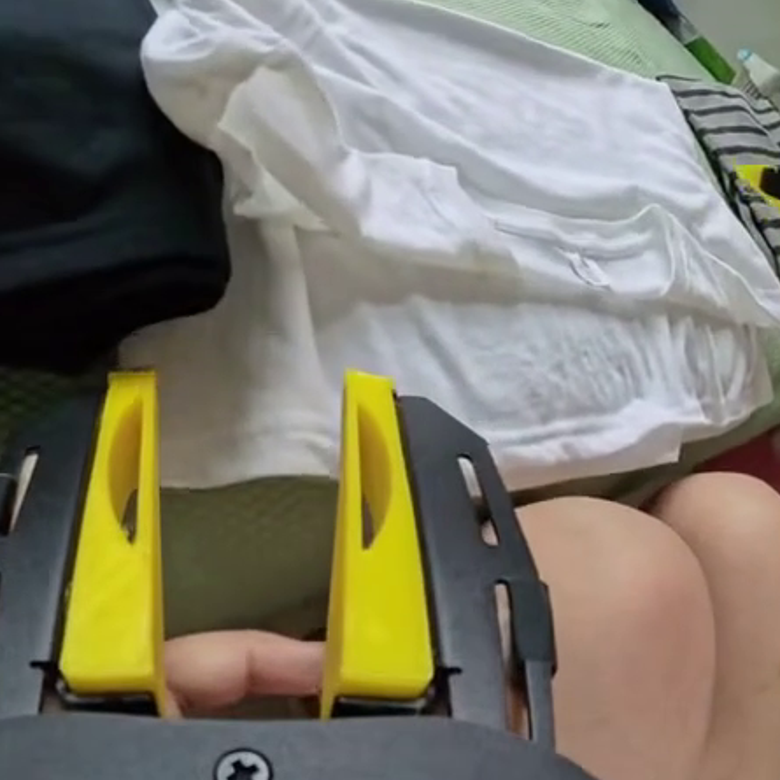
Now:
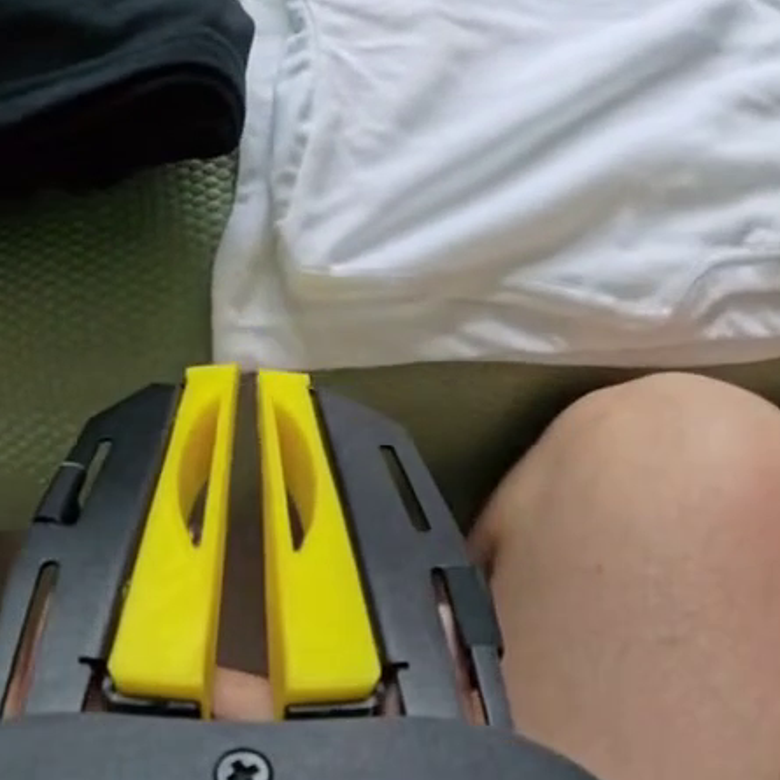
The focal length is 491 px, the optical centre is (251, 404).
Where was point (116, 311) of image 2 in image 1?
hidden
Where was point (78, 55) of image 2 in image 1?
[43, 212]
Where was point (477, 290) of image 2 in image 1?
hidden
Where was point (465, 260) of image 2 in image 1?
hidden
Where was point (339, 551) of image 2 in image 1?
moved
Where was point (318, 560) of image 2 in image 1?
moved
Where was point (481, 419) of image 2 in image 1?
hidden
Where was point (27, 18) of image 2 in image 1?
out of view
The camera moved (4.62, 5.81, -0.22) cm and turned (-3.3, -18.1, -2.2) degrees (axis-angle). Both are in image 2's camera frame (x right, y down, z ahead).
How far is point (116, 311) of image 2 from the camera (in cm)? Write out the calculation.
Same point in image 1: hidden, so can't triangulate
Depth ≈ 20.1 cm
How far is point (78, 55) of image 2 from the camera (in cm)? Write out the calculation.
Same point in image 1: (43, 212)
Lens distortion: too large to triangulate
Depth ≈ 14.4 cm
